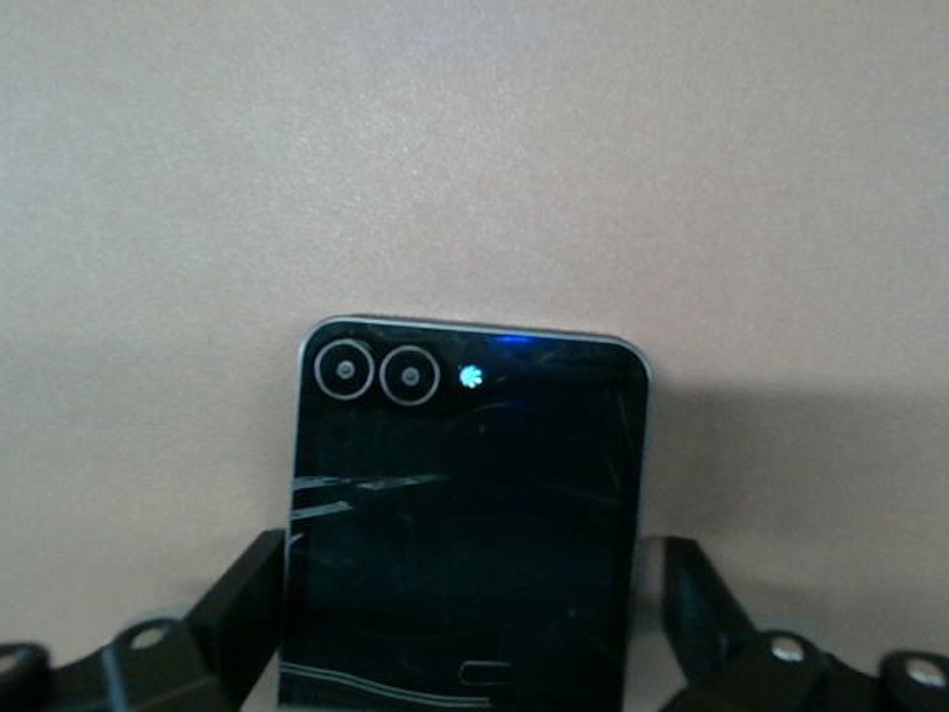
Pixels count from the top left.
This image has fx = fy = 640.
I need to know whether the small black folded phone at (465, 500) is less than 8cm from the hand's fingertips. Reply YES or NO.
YES.
